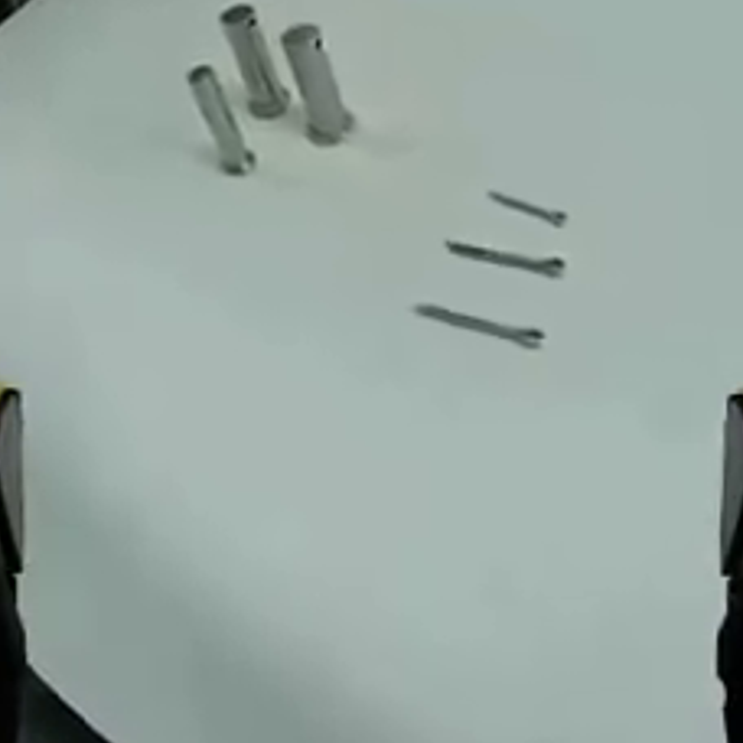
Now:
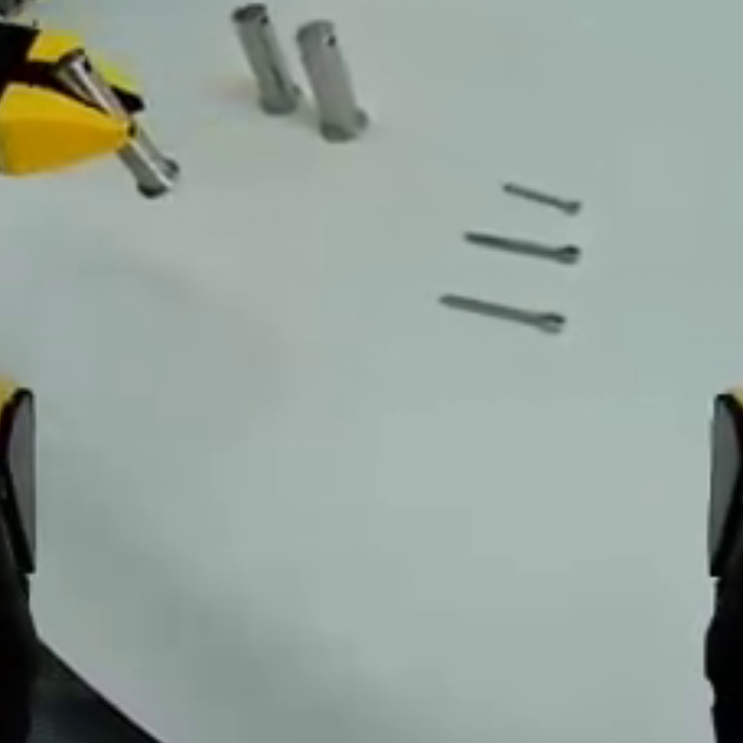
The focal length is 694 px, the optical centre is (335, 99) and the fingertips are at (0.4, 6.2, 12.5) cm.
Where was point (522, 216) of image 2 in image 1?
[506, 227]
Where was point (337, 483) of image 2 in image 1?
[309, 496]
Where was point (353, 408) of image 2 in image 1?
[328, 421]
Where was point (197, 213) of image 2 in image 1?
[183, 219]
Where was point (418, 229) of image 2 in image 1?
[402, 239]
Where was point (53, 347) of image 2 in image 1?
[40, 349]
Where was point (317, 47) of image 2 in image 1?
[304, 50]
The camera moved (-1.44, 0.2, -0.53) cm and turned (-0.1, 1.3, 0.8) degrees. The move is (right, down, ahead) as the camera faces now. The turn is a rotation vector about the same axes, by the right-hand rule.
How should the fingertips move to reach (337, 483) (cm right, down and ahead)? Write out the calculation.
In image 1: (309, 496)
Lens distortion: too large to triangulate
Estimated depth ≈ 22.6 cm
Right of the camera ≈ 0.1 cm
Down from the camera ≈ 14.1 cm
From the fingertips = (right, down, depth) - fingertips = (0.1, 14.1, 22.6) - (0.4, 6.2, 12.5) = (-0.3, 7.9, 10.1) cm
Would the fingertips close on that exact spot? no
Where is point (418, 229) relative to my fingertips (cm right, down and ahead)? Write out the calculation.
In image 1: (402, 239)
Lens distortion: small
Corrected for the turn = (402, 239) rotated by (0.1, -1.3, -0.8) degrees = (388, 237)
Shift in x = 388 - 418 = -30 px
Pixels from centre = 388 - 335 = 53 px
Depth = (focal length · move right - pixels from centre · move ahead) / shift = (694 · (-1.44) - 53 · (-0.53)) / (-30) = (-999.36 - (-28.09)) / (-30) = -971.27 / (-30) = 32.4 cm
Right of the camera ≈ 4.0 cm
Down from the camera ≈ 6.2 cm
From the fingertips = (right, down, depth) - fingertips = (4.0, 6.2, 32.4) - (0.4, 6.2, 12.5) = (3.6, 0.0, 19.9) cm
Would the fingertips close on that exact spot? no
